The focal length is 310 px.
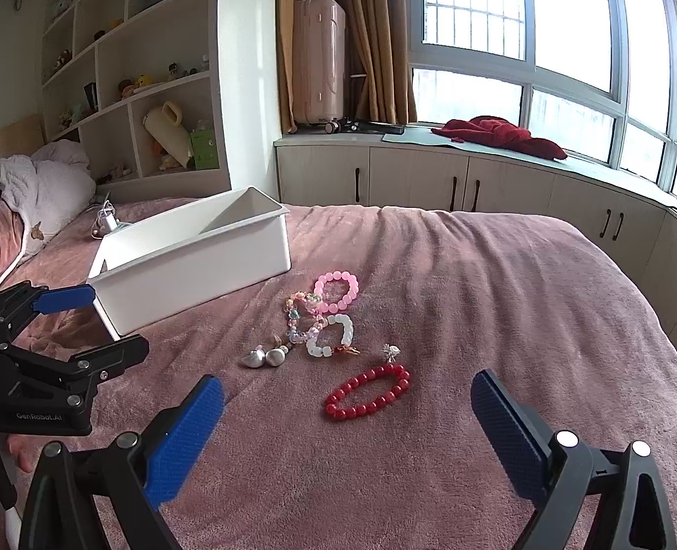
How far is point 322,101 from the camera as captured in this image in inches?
44.23

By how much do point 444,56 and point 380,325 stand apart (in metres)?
1.537

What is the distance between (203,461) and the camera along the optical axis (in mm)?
201

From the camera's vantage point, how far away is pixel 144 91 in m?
0.692

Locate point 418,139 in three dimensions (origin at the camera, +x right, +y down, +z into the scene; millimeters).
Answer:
(294, -512, 1048)

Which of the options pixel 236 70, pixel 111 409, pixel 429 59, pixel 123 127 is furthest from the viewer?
pixel 429 59

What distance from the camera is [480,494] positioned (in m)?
0.156

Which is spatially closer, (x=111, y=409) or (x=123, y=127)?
(x=111, y=409)

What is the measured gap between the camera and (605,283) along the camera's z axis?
1.081ft

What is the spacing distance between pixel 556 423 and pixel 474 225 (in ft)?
1.344

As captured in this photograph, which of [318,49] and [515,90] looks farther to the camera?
[515,90]

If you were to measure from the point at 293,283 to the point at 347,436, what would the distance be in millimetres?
234

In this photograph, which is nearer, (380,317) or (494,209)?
(380,317)

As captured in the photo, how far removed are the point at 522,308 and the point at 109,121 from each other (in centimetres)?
148.3

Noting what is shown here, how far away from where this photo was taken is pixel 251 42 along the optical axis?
2.453 feet

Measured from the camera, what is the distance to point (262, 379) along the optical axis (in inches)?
11.13

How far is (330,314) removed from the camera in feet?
1.213

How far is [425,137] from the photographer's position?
110.9 cm

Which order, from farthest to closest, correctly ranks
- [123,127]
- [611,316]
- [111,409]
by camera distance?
[123,127], [611,316], [111,409]

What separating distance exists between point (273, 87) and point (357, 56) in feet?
1.514

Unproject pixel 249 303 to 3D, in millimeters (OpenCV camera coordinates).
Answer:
(-118, 37, 393)

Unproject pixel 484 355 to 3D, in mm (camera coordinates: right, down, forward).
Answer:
(149, 81, 280)

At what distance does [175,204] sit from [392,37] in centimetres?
118.4
